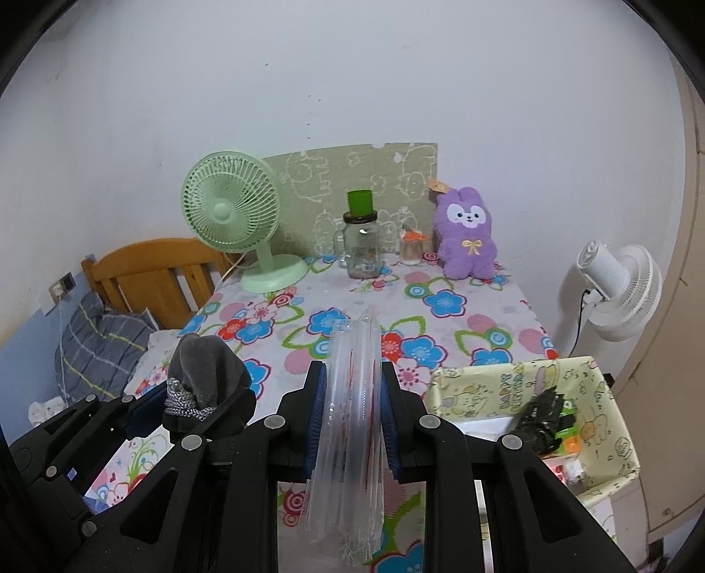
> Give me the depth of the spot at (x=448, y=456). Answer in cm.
About 6.1 cm
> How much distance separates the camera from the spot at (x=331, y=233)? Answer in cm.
About 68.8 cm
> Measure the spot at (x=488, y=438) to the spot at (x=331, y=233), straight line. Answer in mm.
About 589 mm
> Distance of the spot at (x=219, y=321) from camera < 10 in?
No
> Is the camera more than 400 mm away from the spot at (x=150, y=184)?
Yes
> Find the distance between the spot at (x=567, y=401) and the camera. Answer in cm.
About 21.1 cm
